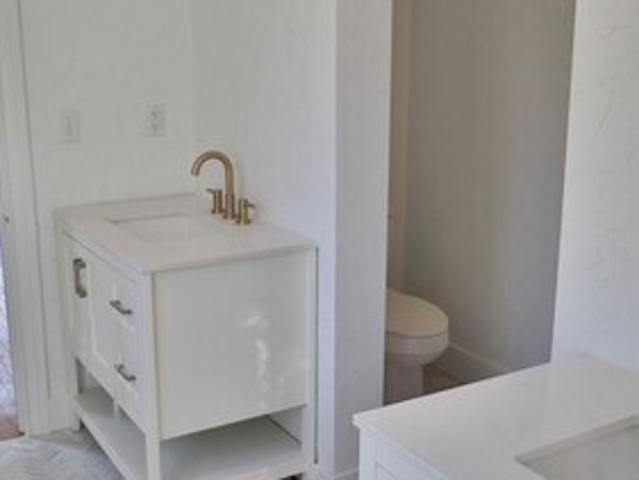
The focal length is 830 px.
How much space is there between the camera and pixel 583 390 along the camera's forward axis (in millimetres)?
1529

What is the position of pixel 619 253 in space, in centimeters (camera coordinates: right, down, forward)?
(57, 3, 159)

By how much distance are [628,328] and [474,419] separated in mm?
393

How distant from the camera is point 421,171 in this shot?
3.57 m

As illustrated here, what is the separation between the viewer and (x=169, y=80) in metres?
3.05

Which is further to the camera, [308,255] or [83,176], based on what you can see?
[83,176]

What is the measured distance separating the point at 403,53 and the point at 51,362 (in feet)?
6.20

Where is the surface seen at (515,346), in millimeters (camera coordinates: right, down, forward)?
(766, 420, 3266)

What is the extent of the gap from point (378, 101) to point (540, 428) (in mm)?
1217

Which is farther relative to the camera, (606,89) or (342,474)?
(342,474)

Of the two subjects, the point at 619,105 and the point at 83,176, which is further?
the point at 83,176

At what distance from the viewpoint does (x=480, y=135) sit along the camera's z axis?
326 cm

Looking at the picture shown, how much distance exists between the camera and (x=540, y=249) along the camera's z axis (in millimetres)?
3094

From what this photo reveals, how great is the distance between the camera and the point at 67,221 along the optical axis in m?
2.81

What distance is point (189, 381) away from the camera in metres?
2.33

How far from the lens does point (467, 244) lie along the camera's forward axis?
11.2 feet

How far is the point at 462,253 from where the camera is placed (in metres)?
3.44

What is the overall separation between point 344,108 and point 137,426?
1176mm

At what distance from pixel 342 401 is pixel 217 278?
553mm

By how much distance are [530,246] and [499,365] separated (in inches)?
20.9

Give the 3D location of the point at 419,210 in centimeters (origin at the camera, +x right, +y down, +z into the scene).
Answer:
(43, -13, 362)

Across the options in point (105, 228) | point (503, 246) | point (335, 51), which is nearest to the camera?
point (335, 51)

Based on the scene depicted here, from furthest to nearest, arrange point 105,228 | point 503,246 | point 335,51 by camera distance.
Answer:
1. point 503,246
2. point 105,228
3. point 335,51
